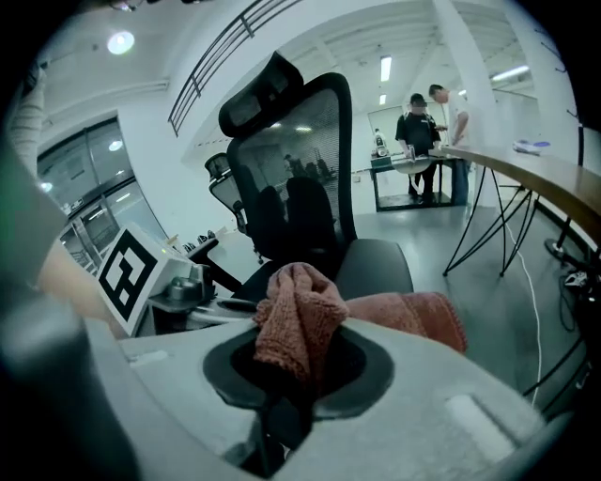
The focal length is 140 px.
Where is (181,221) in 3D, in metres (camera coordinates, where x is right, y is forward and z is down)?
(-2.977, 2.872, -0.555)

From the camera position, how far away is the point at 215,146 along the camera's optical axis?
3426 millimetres

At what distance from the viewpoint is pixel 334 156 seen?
1.015 feet

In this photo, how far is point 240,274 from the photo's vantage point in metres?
1.540

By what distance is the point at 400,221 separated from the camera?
1325mm

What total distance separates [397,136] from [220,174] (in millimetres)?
2273

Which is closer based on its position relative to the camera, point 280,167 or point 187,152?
point 280,167

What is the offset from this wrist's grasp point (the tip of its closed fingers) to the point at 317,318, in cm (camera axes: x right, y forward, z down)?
(1.6, -3.2, -1.0)

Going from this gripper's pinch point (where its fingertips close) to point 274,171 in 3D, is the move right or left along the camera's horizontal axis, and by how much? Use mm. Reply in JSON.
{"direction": "left", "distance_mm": 81}

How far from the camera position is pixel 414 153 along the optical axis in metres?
1.098

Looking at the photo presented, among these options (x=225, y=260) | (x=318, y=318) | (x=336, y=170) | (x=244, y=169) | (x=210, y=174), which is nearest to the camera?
(x=318, y=318)

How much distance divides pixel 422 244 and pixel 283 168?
1.187 m

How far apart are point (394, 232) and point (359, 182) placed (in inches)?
145.17

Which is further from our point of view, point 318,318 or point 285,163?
point 285,163

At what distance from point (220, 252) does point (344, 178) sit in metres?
2.782

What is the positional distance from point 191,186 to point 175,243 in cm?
292.5

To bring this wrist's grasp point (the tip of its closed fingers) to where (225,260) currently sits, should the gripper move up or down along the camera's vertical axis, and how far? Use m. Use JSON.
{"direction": "down", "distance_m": 0.212}

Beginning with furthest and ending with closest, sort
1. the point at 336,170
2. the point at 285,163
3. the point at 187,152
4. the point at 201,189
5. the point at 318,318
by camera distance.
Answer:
the point at 201,189 > the point at 187,152 > the point at 285,163 > the point at 336,170 > the point at 318,318

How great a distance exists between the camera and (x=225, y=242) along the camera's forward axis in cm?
293.2

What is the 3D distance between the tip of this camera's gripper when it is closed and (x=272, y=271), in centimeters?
51.0

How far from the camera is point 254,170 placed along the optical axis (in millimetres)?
457

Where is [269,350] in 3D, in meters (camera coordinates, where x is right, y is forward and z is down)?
(-0.017, 0.062, 0.055)

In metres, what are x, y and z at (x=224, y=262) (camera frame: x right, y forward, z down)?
(-1.187, 2.012, 0.289)

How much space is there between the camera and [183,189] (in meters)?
2.854

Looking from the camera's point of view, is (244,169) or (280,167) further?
(244,169)

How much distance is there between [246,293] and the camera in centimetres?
52.1

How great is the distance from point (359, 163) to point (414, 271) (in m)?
6.140
